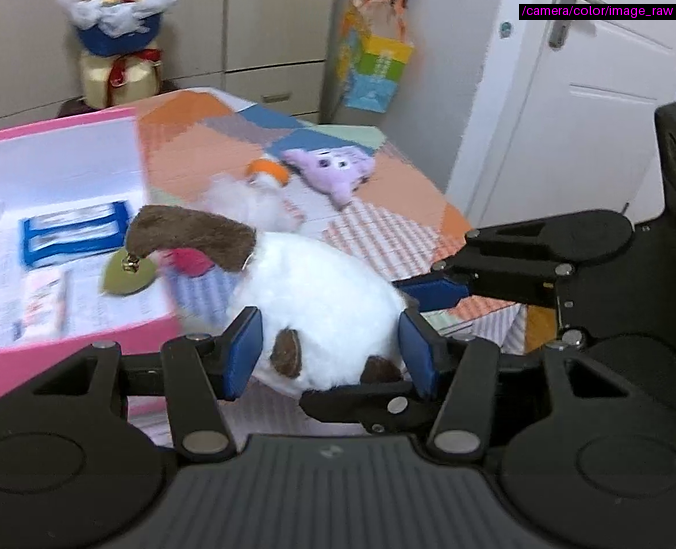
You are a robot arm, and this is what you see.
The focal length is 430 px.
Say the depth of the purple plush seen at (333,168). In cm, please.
49.0 cm

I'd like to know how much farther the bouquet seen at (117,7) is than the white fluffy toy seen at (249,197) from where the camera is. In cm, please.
24.1 cm

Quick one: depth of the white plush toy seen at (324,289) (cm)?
15.8 cm

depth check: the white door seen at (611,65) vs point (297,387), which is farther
the white door seen at (611,65)

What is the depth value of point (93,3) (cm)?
59.5 cm

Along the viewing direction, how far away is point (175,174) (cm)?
48.4 cm

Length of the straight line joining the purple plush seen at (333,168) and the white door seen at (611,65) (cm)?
87.9 cm

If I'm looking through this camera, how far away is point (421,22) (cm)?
83.9 cm

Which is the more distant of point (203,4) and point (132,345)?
point (203,4)

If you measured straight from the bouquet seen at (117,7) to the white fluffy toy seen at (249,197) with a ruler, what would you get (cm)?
59.9 cm

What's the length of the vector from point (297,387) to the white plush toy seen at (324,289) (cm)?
3.7 cm

